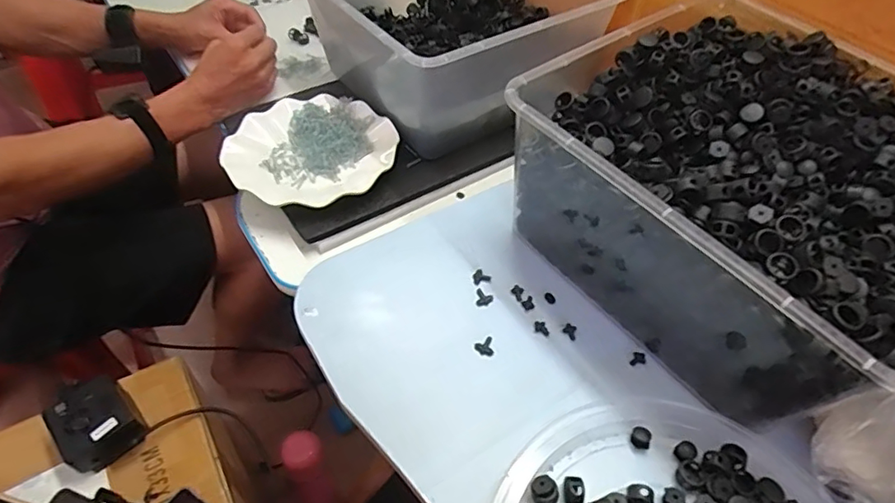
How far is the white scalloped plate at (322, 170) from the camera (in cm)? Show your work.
Endpoints: (229, 179), (393, 123)
Actual size ≈ 19.6 cm
Apparent size = √((393 − 229)² + (179 − 123)²) = 173 px
Focal length ≈ 540 px
Distance from the camera = focal length × actual size ÷ apparent size = 540 × 19.6 ÷ 173 = 61.2 cm
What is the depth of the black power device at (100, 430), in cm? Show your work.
Endpoints: (56, 446), (134, 402)
Actual size ≈ 9.9 cm
Apparent size = √((134 − 56)² + (446 − 402)²) = 90 px
Distance from the camera = focal length × actual size ÷ apparent size = 540 × 9.9 ÷ 90 = 59.4 cm
